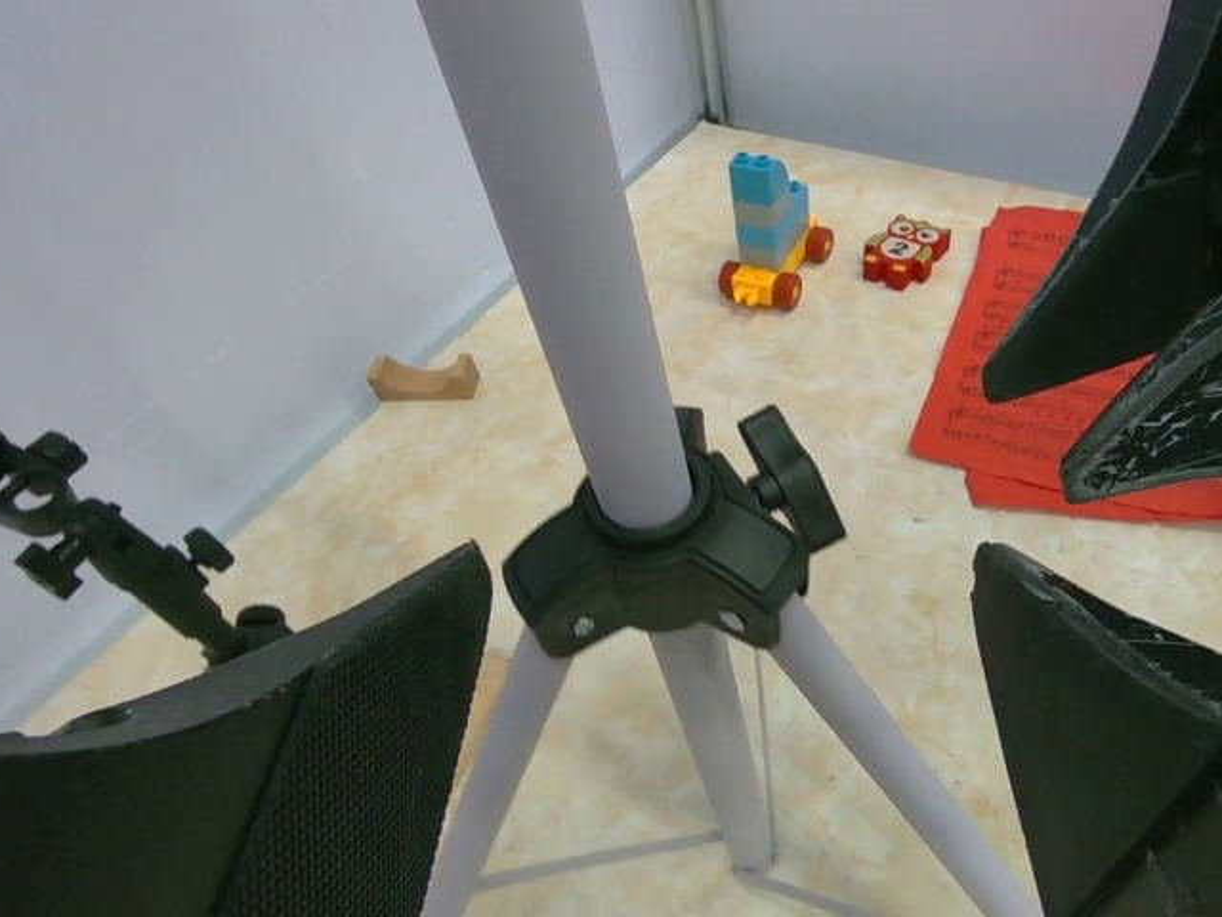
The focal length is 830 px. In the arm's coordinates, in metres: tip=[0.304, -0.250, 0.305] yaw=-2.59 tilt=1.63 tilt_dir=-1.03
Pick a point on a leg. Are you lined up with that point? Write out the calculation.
Leg: pixel (810, 658)
Spot straight below the gripper: (741, 606)
Offset right in the image ≈ 0.011 m
Offset up in the image ≈ 0.003 m
Image right, in the arm's axes = (cos(yaw), sin(yaw)) = (cos(-2.59), sin(-2.59)) = (-0.852, -0.524)
Image up, in the arm's axes = (-sin(yaw), cos(yaw)) = (0.524, -0.852)
Move = offset right × image right + offset up × image up = 0.011 × (-0.852, -0.524) + 0.003 × (0.524, -0.852) = (-0.008, -0.008) m
New position = tip + move = (0.304, -0.250) + (-0.008, -0.008) = (0.296, -0.258) m
Length of the move = √((-0.008)² + (-0.008)²) = 0.011 m
Lined up (within 0.02 m)? 0.011 < 0.02, so yes
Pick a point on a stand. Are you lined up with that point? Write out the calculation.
Stand: pixel (669, 558)
Spot straight below the gripper: (741, 606)
Offset right in the image ≈ -0.014 m
Offset up in the image ≈ 0.008 m
Image right, in the arm's axes = (cos(yaw), sin(yaw)) = (cos(-2.59), sin(-2.59)) = (-0.852, -0.524)
Image up, in the arm's axes = (-sin(yaw), cos(yaw)) = (0.524, -0.852)
Move = offset right × image right + offset up × image up = -0.014 × (-0.852, -0.524) + 0.008 × (0.524, -0.852) = (0.016, 0.001) m
New position = tip + move = (0.304, -0.250) + (0.016, 0.001) = (0.320, -0.249) m
Length of the move = √(0.016² + 0.001²) = 0.016 m
Lined up (within 0.02 m)? 0.016 < 0.02, so yes
